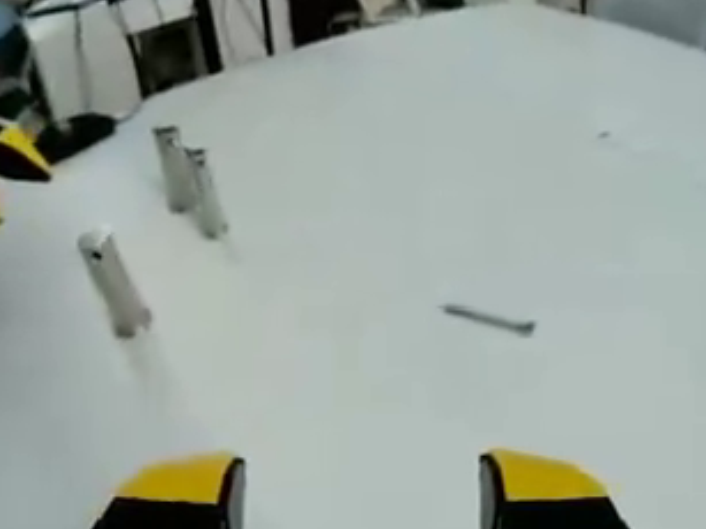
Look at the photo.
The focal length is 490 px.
Judging by eye, point (x=415, y=288) is 0.277 m from the camera.
Point (x=415, y=286) appears at a camera distance of 0.279 m.
In camera coordinates, point (x=28, y=217) has a depth of 0.378 m.
From point (x=415, y=288) to point (x=157, y=307) it is 0.154 m.
